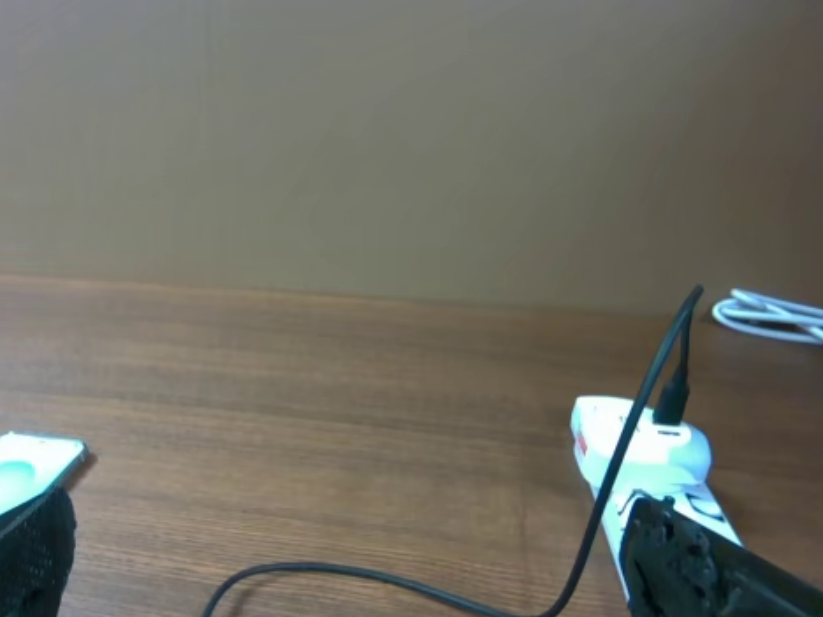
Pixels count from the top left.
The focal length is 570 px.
What direction, left or right, puts the gripper in line with the phone? left
If I'm looking through this camera, how far away is the phone? Report lengths in cm. Don't use digits. thirty-seven centimetres
